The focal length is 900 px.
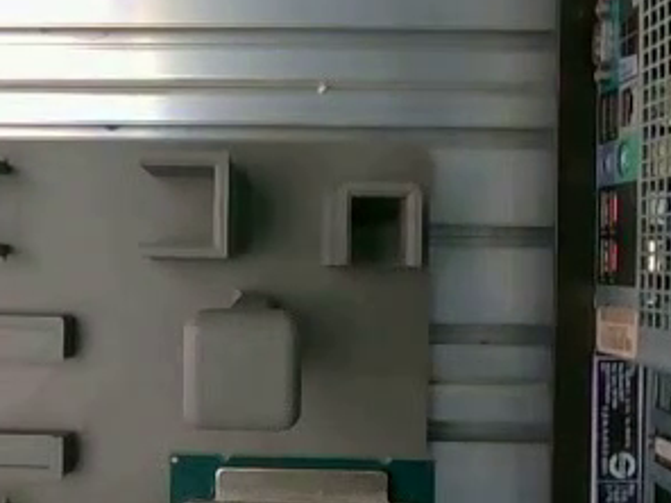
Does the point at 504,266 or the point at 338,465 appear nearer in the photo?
the point at 338,465

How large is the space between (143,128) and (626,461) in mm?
231

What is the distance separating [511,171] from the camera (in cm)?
37.1

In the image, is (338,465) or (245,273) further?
(245,273)

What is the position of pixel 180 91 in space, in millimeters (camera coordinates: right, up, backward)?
(-64, 65, -364)

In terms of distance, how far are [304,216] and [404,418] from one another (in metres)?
0.090

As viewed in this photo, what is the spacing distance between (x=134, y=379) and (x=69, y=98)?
4.66 inches

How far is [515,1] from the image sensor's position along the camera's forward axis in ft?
1.217

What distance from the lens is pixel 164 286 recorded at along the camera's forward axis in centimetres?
35.6

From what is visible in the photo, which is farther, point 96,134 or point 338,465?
point 96,134

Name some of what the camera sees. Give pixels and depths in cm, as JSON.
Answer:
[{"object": "grey fixture plate", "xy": [87, 365], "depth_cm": 35.4}]

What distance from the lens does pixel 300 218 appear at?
0.361m

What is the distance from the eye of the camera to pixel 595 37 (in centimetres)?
34.8

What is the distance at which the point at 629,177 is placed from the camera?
0.325 metres

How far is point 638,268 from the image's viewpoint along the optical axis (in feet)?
1.038

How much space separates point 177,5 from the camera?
1.194 feet

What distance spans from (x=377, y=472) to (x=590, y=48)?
24.3 centimetres

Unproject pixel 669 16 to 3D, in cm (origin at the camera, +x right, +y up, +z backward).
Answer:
(10.4, 7.4, -29.4)
